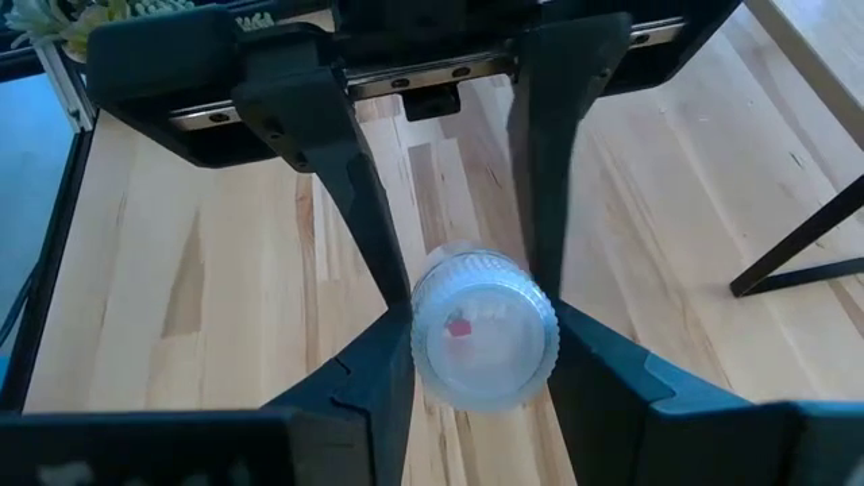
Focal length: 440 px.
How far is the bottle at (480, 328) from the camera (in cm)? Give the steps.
True span: about 3.0 cm
Opposite edges: (412, 326), (558, 332)
Span in pixels = sqrt((558 - 412)^2 + (332 - 326)^2) = 146 px
Depth = focal length * true span / span in pixels = 440 * 3.0 / 146 = 9.0 cm
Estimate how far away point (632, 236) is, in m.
0.325
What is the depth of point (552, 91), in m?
0.123
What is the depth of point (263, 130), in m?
0.125
